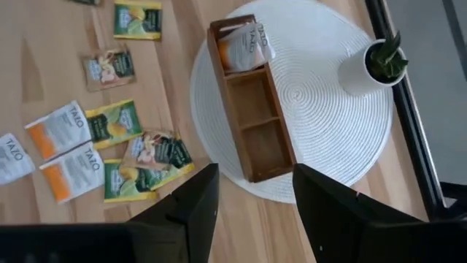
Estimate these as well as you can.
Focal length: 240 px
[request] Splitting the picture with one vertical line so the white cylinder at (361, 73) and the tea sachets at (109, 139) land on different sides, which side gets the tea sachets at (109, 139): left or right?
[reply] left
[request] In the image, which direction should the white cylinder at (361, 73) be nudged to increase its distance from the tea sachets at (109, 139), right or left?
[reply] right
